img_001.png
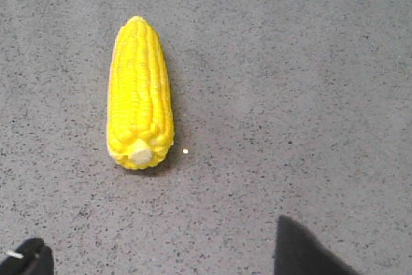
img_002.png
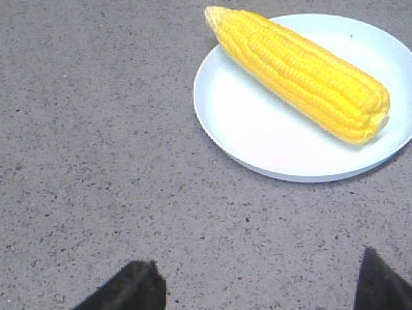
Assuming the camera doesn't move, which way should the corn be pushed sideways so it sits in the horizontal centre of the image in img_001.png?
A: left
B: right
B
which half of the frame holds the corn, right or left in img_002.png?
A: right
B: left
A
